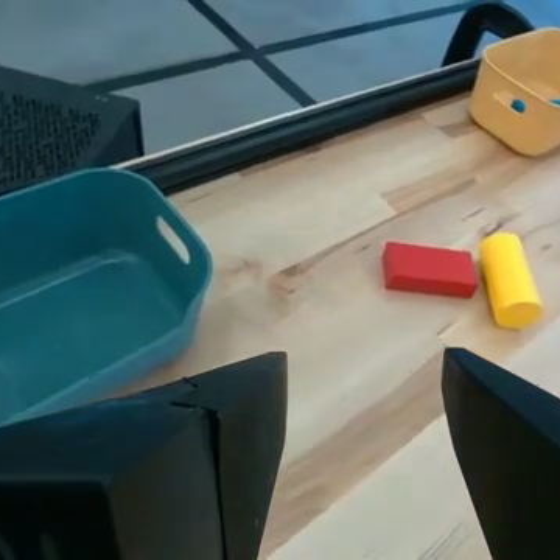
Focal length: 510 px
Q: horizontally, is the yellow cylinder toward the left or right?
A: Right.
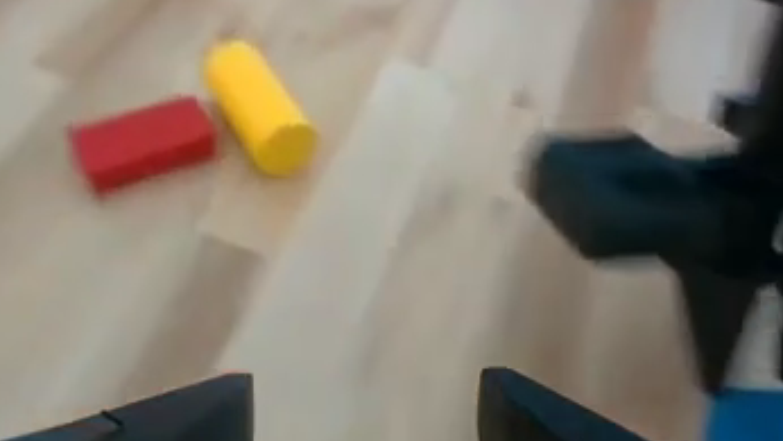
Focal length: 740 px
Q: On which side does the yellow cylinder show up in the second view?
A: Left.
